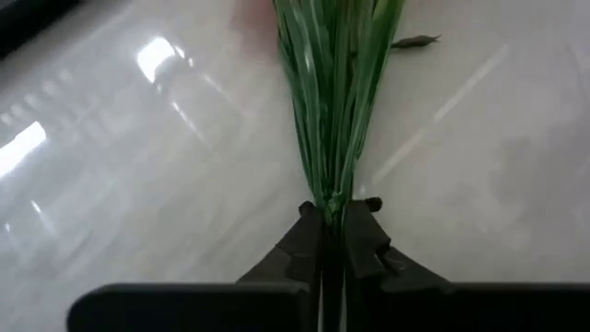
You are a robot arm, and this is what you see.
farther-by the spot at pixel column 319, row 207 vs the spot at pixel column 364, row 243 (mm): 30
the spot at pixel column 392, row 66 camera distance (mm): 126
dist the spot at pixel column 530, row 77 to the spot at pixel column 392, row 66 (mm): 55
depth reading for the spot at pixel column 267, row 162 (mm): 117
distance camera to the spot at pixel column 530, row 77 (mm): 120
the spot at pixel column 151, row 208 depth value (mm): 116
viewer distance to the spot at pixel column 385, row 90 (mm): 123
